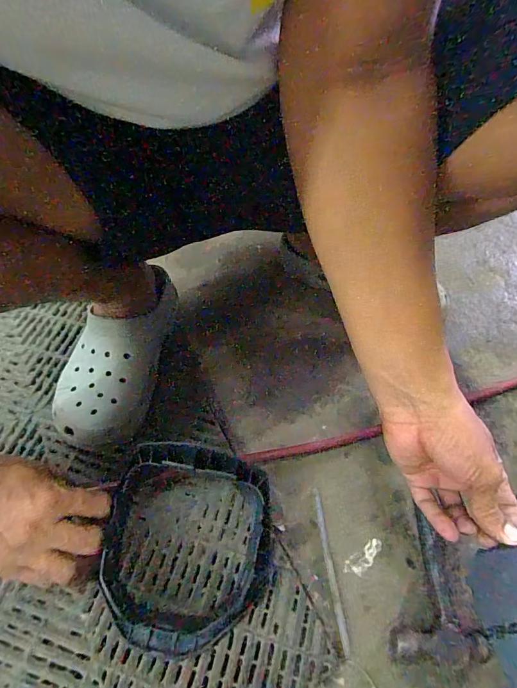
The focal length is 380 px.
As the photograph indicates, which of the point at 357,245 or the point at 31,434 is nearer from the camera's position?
the point at 357,245

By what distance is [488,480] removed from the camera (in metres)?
0.28

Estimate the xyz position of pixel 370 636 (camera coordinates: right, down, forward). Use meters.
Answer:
(0.110, 0.289, 0.376)

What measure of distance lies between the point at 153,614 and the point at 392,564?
253 mm

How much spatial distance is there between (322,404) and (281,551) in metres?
0.19

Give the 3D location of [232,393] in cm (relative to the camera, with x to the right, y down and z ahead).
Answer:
(-3.6, 6.9, 53.1)

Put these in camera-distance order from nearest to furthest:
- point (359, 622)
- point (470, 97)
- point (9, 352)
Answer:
1. point (470, 97)
2. point (359, 622)
3. point (9, 352)

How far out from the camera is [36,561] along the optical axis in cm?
31.2

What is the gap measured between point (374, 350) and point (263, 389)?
0.859 ft

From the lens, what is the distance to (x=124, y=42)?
0.599 feet

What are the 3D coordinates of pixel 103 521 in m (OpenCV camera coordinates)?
(-0.138, 0.158, 0.338)

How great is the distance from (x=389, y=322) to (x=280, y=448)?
0.857 feet

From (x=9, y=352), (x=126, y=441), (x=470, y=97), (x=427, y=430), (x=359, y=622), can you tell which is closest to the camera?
(x=470, y=97)

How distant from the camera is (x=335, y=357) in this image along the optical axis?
0.57m

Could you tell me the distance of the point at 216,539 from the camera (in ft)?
1.36

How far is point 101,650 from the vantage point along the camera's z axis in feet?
1.18

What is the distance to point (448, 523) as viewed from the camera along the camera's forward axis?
1.047ft

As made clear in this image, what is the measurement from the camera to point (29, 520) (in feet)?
1.03

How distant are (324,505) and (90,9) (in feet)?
1.52

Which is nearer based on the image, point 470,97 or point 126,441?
point 470,97

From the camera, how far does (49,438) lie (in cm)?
48.3

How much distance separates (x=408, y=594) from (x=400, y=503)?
8.9cm
